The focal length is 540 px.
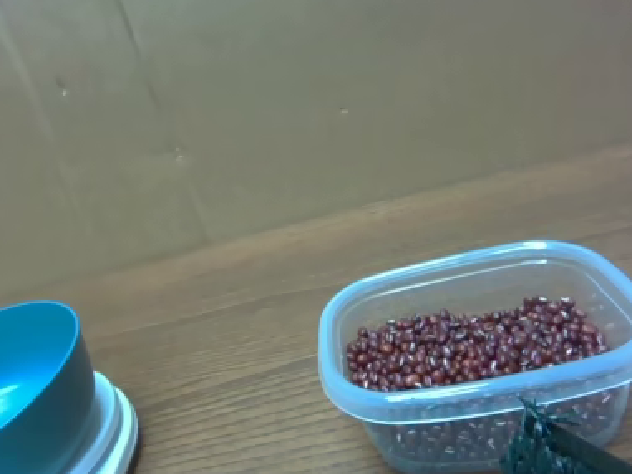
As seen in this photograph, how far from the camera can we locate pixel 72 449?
0.989 ft

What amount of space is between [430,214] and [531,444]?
484mm

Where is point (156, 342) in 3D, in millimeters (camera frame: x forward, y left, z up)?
(481, 147, -97)

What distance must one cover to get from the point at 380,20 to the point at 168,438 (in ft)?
1.43

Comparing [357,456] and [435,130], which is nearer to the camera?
[357,456]

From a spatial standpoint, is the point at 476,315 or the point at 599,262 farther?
the point at 476,315

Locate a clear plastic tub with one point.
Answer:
(488, 413)

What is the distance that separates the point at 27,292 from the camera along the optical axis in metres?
0.67

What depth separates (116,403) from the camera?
1.178 ft

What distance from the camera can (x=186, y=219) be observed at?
63.7 centimetres

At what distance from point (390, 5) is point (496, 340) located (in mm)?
366

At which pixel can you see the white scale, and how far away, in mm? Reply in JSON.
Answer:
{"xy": [98, 456], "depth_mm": 320}

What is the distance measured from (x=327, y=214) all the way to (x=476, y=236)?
0.18 metres

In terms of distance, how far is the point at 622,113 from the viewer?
592 millimetres

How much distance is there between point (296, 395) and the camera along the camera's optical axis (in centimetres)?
37.5

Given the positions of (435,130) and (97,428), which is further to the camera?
(435,130)

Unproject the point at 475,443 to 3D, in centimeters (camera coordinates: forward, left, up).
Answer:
(26.3, -7.5, -9.8)

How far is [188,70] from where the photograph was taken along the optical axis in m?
0.56

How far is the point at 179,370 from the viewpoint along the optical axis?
43.3 cm
